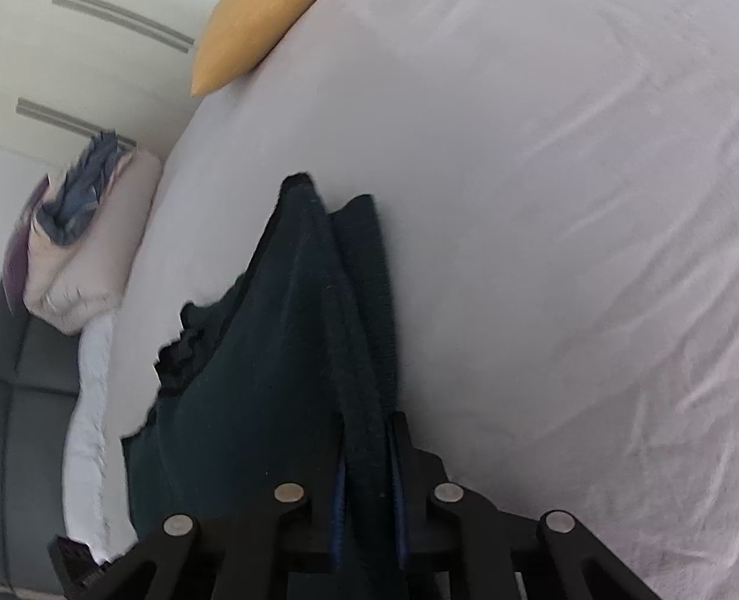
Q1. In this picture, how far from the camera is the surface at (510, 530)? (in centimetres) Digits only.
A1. 6.6

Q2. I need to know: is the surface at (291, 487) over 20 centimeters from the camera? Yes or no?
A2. No

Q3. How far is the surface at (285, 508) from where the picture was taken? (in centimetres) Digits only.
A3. 7.2

